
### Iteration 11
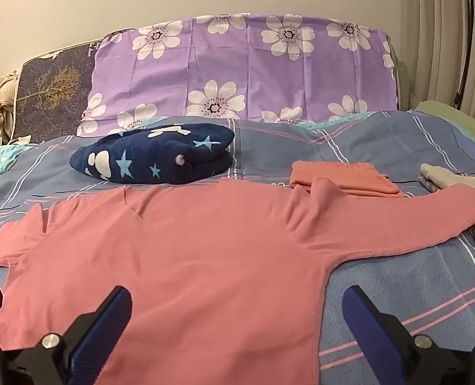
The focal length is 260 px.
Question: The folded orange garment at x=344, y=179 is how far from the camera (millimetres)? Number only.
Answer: 419

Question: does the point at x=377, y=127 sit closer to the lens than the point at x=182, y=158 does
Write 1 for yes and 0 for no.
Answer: 0

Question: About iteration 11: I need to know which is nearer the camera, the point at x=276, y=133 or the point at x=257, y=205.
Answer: point at x=257, y=205

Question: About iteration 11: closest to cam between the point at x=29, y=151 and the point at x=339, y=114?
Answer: point at x=29, y=151


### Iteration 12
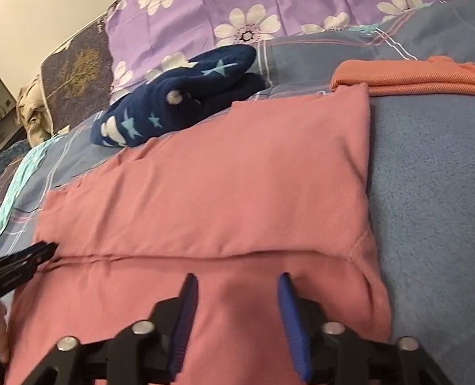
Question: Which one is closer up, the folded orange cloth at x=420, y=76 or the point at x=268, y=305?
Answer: point at x=268, y=305

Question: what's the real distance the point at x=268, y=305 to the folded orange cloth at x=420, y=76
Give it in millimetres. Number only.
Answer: 238


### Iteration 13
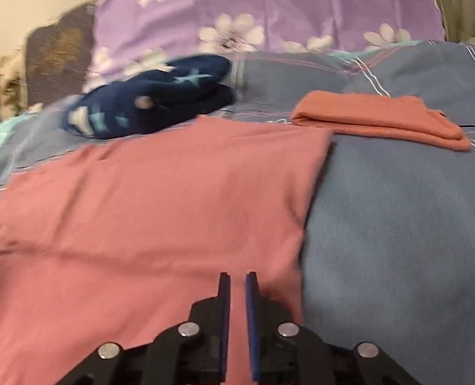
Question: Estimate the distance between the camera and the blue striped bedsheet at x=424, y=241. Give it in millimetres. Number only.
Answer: 133

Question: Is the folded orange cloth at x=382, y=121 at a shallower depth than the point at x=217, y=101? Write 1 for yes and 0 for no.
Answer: 1

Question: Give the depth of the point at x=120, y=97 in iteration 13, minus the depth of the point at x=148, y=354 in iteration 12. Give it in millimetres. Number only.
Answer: 278

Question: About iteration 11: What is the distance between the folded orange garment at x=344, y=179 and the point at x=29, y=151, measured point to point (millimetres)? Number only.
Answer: 922

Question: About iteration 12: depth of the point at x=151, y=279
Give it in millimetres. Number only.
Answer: 163

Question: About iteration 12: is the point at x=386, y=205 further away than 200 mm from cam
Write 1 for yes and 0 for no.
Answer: 0

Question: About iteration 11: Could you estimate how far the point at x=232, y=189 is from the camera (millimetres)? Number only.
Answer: 415

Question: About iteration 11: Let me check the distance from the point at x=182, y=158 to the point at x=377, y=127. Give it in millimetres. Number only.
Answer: 598

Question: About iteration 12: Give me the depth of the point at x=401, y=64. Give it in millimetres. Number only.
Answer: 232

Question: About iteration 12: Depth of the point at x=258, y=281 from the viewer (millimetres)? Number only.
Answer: 129

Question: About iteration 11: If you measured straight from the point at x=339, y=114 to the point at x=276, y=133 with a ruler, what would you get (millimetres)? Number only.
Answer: 445

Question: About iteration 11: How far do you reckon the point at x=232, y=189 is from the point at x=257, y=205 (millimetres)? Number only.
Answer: 61

